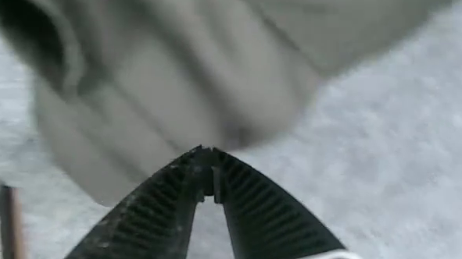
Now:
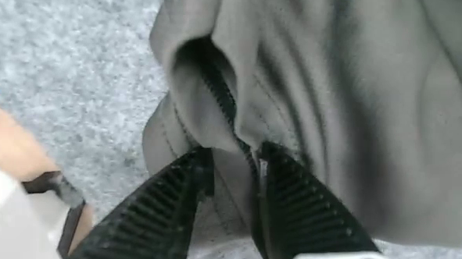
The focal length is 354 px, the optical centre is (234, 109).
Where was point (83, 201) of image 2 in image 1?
[2, 184]
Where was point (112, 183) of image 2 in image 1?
[24, 163]
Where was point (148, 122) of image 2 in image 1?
[31, 100]
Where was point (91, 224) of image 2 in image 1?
[20, 204]
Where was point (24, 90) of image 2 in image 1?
out of view
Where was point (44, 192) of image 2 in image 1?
out of view
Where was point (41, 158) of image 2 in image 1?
out of view
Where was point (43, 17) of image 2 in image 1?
out of view
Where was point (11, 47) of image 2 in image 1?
out of view
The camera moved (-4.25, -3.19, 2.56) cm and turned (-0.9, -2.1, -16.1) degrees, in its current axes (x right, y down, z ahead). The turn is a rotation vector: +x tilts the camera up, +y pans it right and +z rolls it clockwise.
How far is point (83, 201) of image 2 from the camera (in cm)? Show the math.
Match in image 1: (2, 184)
Lens distortion: small
With the camera's turn undone = (2, 184) rotated by (0.9, 2.1, 16.1) degrees = (10, 113)
Disparity in y = 113 - 201 = -88 px
Pixels from centre = 113 - 109 = 4 px
Depth = (focal length × move down - pixels from centre × move ahead) / disparity = (354 × (-3.19) - 4 × 2.56) / (-88) = (-1129.26 - 10.24) / (-88) = -1139.5 / (-88) = 12.9 cm
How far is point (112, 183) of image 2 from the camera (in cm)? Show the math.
Match in image 1: (24, 163)
Lens distortion: small
With the camera's turn undone = (24, 163) rotated by (0.9, 2.1, 16.1) degrees = (35, 99)
Disparity in y = 99 - 183 = -84 px
Pixels from centre = 99 - 109 = -10 px
Depth = (focal length × move down - pixels from centre × move ahead) / disparity = (354 × (-3.19) - (-10) × 2.56) / (-84) = (-1129.26 - (-25.6)) / (-84) = -1103.66 / (-84) = 13.1 cm
